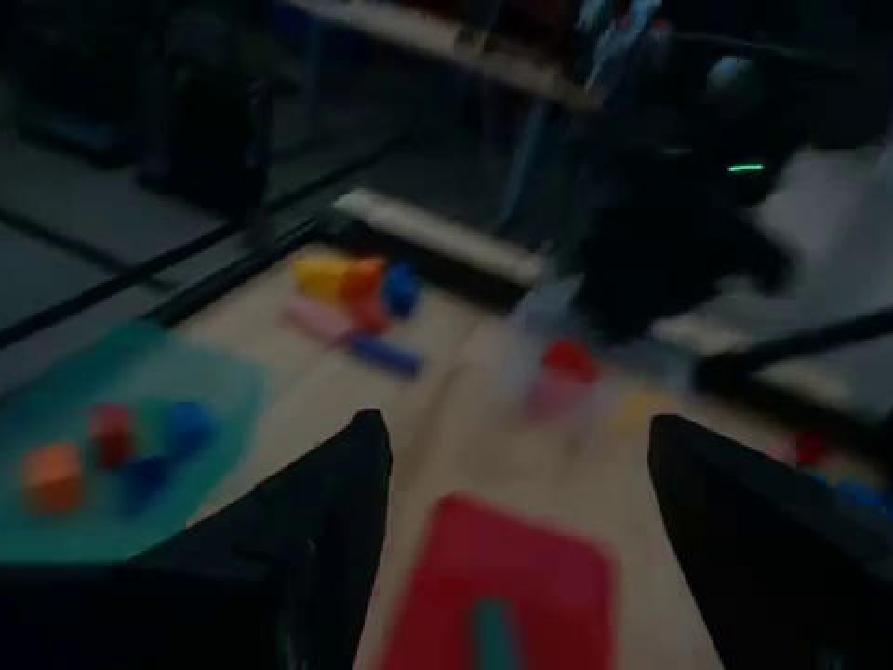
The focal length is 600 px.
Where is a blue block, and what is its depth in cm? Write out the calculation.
Pixel: (190, 430)
Opposite edges: (166, 429), (214, 429)
Size in pixels = 214 - 166 = 48 px
Actual size ~ 3.3 cm
Distance from the camera = focal length * actual size / size in pixels = 600 * 3.3 / 48 = 41.2 cm
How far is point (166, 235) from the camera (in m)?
2.277
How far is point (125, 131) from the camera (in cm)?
256.7
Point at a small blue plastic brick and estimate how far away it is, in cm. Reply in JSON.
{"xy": [400, 287], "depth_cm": 67.8}
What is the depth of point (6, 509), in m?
0.380
